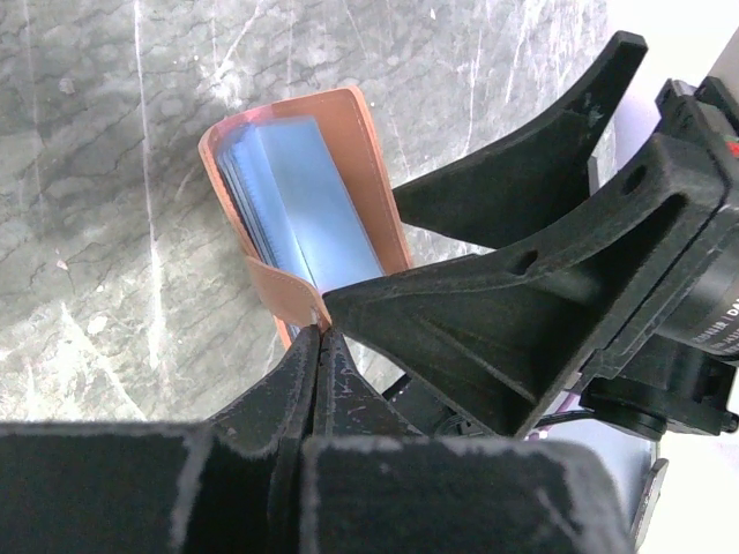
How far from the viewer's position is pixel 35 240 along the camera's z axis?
0.183m

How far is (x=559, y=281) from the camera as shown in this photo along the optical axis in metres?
0.133

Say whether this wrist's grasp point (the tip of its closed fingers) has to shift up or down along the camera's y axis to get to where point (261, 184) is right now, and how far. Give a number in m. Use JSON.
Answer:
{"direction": "up", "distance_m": 0.053}

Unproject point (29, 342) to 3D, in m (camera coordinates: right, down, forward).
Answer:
(-0.133, 0.026, 0.187)

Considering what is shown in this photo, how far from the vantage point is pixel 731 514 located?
0.845m

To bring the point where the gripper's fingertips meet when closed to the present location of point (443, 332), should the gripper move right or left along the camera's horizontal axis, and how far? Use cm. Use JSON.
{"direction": "right", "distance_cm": 3.7}

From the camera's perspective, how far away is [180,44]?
0.211m

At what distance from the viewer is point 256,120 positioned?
0.642 feet

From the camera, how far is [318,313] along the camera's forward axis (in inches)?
6.29

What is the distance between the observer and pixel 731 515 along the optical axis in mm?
844

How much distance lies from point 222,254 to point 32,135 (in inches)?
3.58

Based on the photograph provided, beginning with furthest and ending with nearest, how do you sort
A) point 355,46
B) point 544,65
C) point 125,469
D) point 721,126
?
1. point 544,65
2. point 355,46
3. point 721,126
4. point 125,469

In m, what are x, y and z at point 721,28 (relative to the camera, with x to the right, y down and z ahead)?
(0.325, -0.230, 0.474)

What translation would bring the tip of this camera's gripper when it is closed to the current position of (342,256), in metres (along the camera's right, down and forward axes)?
(0.002, -0.027, 0.056)

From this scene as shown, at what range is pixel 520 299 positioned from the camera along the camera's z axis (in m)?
0.148

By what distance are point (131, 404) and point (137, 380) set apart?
11 mm

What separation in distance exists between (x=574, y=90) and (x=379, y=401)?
0.541 ft

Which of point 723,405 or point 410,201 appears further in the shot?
point 723,405

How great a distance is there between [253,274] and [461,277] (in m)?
0.085

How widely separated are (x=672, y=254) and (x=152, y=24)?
0.207 meters

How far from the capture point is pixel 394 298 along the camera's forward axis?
0.536ft

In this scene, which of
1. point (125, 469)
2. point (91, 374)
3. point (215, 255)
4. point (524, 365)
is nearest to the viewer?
point (125, 469)

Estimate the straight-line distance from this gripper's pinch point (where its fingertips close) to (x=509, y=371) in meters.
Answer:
0.058

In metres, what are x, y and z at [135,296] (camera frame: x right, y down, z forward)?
(-0.102, 0.008, 0.213)

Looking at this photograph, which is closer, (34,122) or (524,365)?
(524,365)

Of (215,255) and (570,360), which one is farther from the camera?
(215,255)

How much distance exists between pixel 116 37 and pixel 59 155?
53mm
